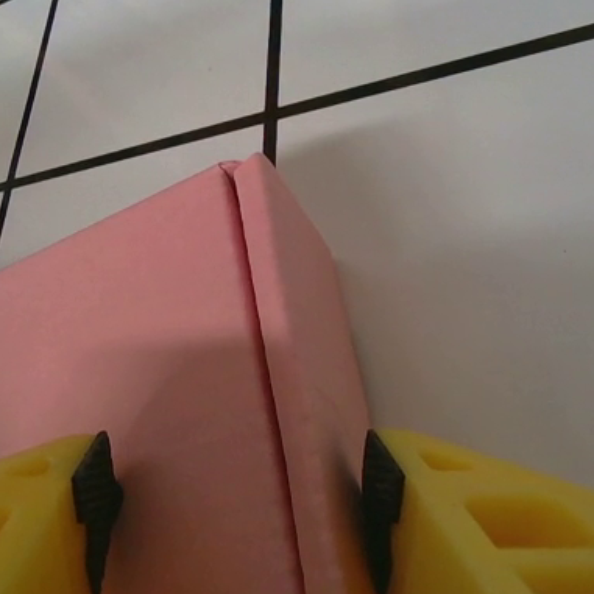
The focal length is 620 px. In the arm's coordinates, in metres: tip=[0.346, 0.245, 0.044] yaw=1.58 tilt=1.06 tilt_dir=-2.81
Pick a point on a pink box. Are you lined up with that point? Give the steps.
Pink box: pixel (180, 328)
Where the gripper would land, going straight down: (236, 467)
Offset right in the picture ≈ -0.006 m
Offset up in the picture ≈ 0.021 m
Picture right, in the arm's axes = (cos(yaw), sin(yaw)) = (cos(1.58), sin(1.58)) = (-0.009, 1.000)
Picture up, in the arm's axes = (-sin(yaw), cos(yaw)) = (-1.000, -0.009)
Move = offset right · picture right + offset up · picture up = -0.006 · (-0.009, 1.000) + 0.021 · (-1.000, -0.009) = (-0.021, -0.006) m
New position = tip + move = (0.346, 0.245) + (-0.021, -0.006) = (0.325, 0.239) m
Distance to move = √((-0.021)² + (-0.006)²) = 0.022 m
Lined up (within 0.02 m)? 0.022 ≥ 0.02, so no
